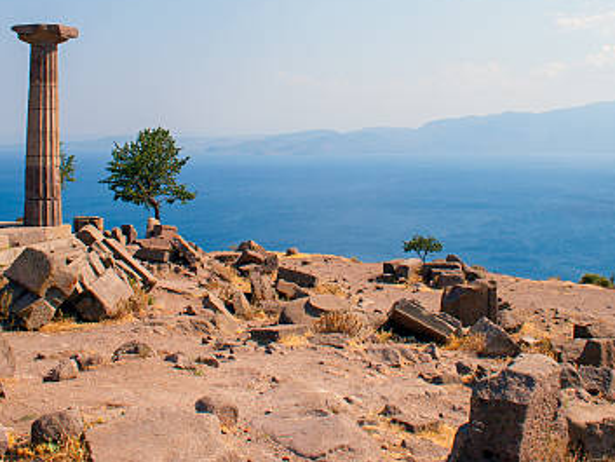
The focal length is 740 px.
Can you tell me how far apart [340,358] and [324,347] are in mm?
714

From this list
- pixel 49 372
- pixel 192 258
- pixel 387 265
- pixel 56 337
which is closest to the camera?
pixel 49 372

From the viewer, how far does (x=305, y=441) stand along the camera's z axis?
8.21 metres

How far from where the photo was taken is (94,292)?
14.1 m

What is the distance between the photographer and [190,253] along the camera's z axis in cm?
2321

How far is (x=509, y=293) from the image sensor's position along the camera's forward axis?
25551mm

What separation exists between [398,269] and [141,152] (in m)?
21.5

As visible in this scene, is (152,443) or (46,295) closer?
(152,443)

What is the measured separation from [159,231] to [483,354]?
53.7 feet

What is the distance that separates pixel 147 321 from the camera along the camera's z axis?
47.5 feet

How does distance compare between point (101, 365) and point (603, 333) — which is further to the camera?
point (603, 333)

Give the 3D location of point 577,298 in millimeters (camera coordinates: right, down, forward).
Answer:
(9139, 2301, 25060)

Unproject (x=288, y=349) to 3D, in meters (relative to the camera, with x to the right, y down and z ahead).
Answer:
(-0.33, 2.07, 12.97)

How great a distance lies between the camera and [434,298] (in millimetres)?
22624

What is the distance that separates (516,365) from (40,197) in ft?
62.2

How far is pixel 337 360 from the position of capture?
490 inches

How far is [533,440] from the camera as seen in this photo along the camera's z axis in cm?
653

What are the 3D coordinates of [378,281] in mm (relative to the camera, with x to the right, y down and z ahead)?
(2543, 1800, 26377)

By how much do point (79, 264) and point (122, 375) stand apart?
14.3ft

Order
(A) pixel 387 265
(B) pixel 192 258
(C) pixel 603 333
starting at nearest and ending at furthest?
(C) pixel 603 333 → (B) pixel 192 258 → (A) pixel 387 265

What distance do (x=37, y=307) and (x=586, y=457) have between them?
9.73 meters

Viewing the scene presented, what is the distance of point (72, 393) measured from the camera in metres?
9.33

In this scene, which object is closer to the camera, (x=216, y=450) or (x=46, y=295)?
(x=216, y=450)
